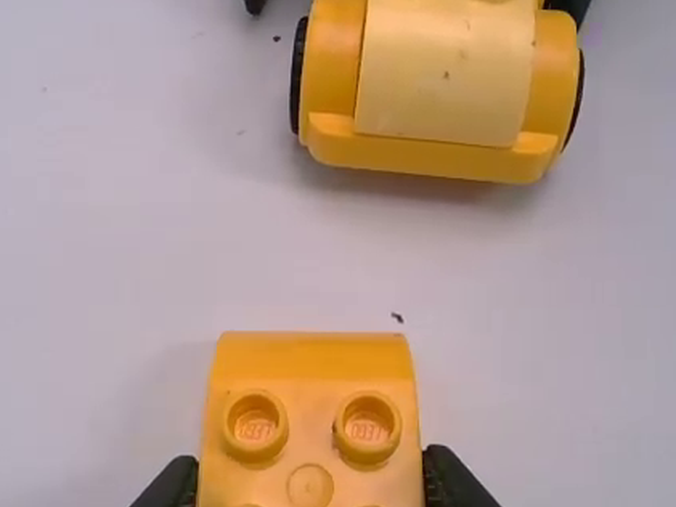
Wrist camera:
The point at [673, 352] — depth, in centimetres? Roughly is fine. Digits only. 13
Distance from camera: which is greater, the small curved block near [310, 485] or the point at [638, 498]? point at [638, 498]
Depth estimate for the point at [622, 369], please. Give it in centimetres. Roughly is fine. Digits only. 12
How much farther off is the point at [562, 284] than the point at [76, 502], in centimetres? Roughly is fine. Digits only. 3
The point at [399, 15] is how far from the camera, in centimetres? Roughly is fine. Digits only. 12
